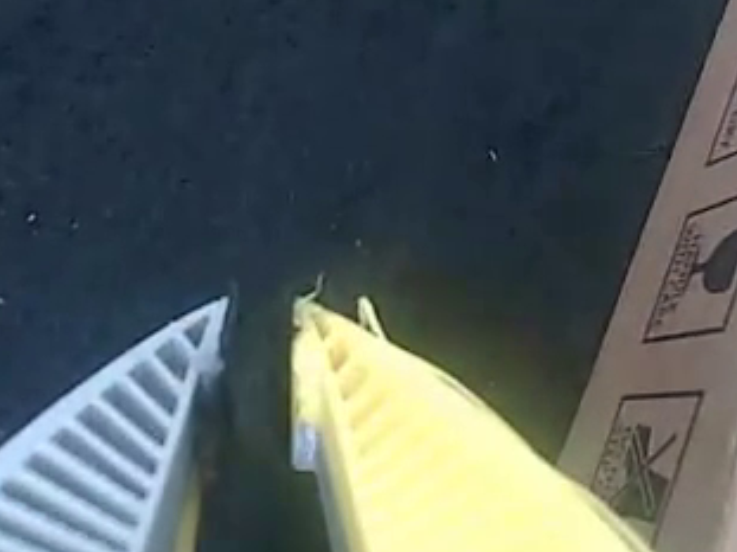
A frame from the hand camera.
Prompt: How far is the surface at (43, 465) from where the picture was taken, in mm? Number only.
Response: 103

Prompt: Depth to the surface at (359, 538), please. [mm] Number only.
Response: 97

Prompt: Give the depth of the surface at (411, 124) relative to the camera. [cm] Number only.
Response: 17.3

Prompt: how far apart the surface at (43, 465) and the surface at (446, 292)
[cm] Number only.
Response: 8.2

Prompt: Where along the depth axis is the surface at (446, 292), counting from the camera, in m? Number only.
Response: 0.171

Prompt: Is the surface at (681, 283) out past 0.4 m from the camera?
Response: no

